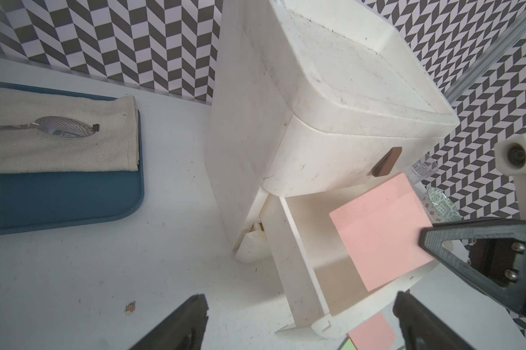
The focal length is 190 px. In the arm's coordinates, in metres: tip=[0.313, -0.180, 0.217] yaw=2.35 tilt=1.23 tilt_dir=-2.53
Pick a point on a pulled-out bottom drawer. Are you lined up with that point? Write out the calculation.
Pulled-out bottom drawer: at (340, 310)
Spot straight below the gripper: (222, 341)
Gap right in the image: about 0.077 m
Gap up in the image: about 0.012 m
Image right, in the arm's axes = (cos(yaw), sin(yaw)) = (cos(2.35), sin(2.35)) = (-0.703, 0.711)
Image up, in the arm's axes = (-sin(yaw), cos(yaw)) = (-0.711, -0.703)
Move = gap right * image right + gap up * image up = 0.077 * (-0.703, 0.711) + 0.012 * (-0.711, -0.703) = (-0.063, 0.046) m
Target = tip + move = (0.313, -0.180) + (-0.063, 0.046) = (0.250, -0.134) m
Distance to move = sqrt((-0.063)^2 + 0.046^2) = 0.078 m
Lined up (within 0.02 m)? 0.078 >= 0.02, so no
